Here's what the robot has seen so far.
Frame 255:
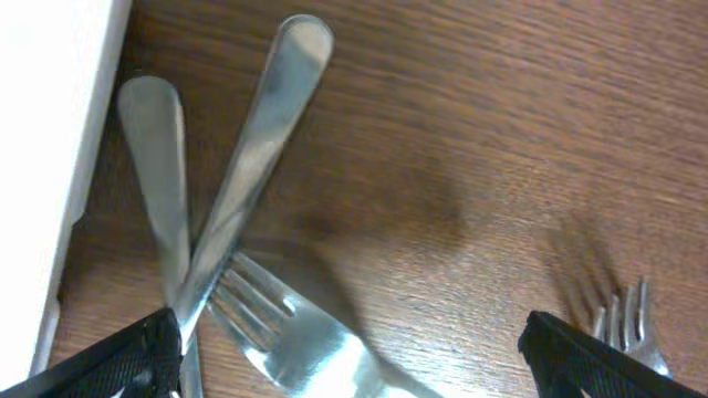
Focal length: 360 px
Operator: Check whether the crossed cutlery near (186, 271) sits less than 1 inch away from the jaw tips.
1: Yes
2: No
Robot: 2
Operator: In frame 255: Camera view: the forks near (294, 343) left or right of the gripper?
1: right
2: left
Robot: 2
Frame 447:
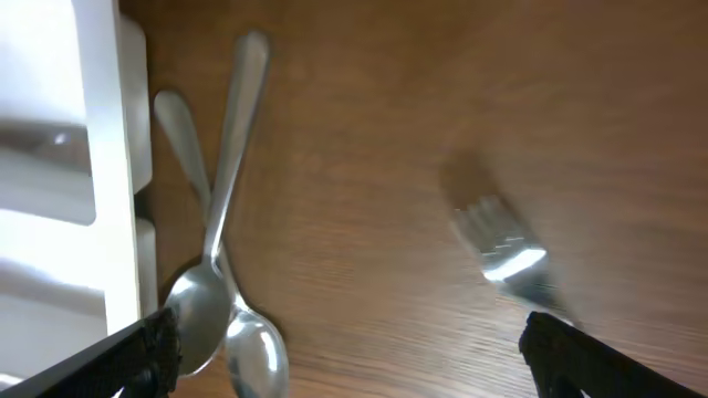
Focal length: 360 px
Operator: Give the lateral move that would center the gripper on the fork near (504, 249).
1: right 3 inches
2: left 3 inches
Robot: 1
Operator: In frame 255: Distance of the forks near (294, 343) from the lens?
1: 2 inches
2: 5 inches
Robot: 2
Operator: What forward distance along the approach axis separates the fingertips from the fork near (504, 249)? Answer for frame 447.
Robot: 3 inches
